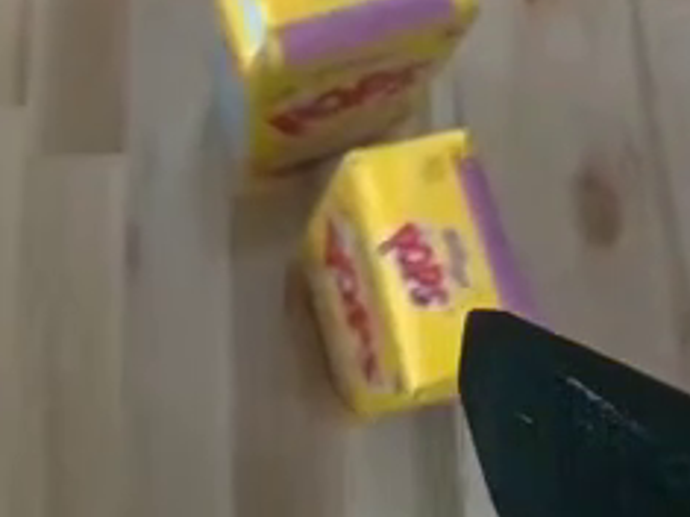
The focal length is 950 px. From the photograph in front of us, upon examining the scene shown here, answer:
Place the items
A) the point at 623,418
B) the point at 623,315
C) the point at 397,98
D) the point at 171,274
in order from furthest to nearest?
the point at 623,315 → the point at 171,274 → the point at 397,98 → the point at 623,418

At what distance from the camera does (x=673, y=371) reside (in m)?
0.415

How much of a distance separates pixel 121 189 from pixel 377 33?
15.0 centimetres

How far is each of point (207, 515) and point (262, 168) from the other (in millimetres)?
138

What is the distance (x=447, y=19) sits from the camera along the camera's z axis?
11.87 inches

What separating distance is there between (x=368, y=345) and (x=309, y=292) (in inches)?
3.07

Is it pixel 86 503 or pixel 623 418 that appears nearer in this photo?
pixel 623 418

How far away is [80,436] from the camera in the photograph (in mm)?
373

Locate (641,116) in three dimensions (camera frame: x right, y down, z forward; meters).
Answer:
(0.123, -0.062, 0.437)

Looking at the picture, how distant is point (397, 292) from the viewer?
0.276 m

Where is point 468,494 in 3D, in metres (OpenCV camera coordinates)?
(0.045, 0.091, 0.392)

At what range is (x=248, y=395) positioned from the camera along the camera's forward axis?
0.387 meters

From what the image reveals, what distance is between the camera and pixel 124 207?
0.395 metres

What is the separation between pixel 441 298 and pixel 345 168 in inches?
1.88

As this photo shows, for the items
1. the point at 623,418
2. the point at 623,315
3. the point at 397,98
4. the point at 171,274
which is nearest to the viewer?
the point at 623,418

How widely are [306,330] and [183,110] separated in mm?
108

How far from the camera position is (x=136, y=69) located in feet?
1.339

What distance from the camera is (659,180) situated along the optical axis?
431mm

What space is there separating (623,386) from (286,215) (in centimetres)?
31.8

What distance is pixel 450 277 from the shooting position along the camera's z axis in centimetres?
27.5

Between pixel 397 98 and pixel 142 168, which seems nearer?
pixel 397 98

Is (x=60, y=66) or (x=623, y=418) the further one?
(x=60, y=66)

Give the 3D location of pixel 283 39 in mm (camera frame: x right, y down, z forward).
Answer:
(-19, -66, 285)
